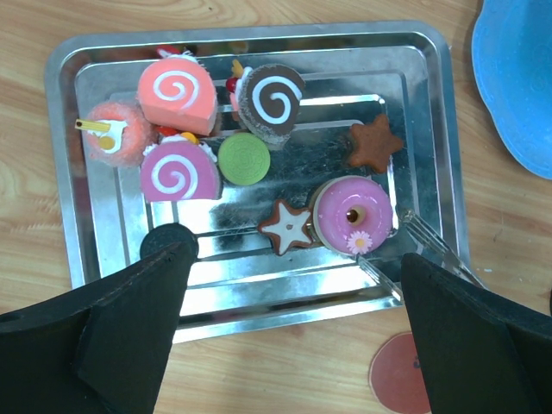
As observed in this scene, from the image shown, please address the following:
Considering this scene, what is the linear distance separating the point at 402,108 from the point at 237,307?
23.7cm

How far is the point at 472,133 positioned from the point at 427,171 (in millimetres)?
60

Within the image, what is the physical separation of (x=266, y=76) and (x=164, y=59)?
7.8cm

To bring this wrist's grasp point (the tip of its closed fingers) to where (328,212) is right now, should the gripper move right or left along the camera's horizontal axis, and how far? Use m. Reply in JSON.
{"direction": "right", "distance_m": 0.036}

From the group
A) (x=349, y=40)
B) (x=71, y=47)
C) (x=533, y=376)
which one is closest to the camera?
(x=533, y=376)

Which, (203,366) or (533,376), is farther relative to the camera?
(203,366)

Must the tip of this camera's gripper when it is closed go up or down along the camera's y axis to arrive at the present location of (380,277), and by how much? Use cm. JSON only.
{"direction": "down", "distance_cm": 4.4}

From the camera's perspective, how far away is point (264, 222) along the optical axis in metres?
0.323

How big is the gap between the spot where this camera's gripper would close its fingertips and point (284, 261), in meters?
0.188

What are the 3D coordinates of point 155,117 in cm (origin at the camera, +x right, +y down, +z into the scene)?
(-9.3, -6.9, 29.5)

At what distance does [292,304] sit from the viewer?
0.335 meters

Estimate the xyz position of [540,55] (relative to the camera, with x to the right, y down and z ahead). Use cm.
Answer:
(26.2, -15.0, 35.2)

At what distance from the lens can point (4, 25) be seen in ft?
1.022

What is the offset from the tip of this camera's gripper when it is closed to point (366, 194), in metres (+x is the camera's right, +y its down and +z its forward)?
(0.068, -0.031, 0.161)

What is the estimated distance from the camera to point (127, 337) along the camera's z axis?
0.325 feet

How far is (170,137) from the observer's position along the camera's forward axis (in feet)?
0.969

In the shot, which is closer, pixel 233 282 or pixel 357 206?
pixel 357 206

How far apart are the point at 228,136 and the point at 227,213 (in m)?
0.067

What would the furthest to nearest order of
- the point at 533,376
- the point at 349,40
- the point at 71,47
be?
the point at 349,40
the point at 71,47
the point at 533,376

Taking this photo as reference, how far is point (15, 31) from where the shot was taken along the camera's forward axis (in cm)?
31.2

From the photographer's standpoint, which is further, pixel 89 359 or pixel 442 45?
pixel 442 45

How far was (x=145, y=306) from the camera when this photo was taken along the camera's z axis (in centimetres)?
11.0

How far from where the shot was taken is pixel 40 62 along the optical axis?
0.314 metres

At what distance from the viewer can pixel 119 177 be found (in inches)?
12.60

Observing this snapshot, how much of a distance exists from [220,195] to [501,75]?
290 mm

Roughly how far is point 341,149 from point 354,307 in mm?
143

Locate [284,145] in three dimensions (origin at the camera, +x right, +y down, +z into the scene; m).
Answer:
(0.008, -0.055, 0.333)
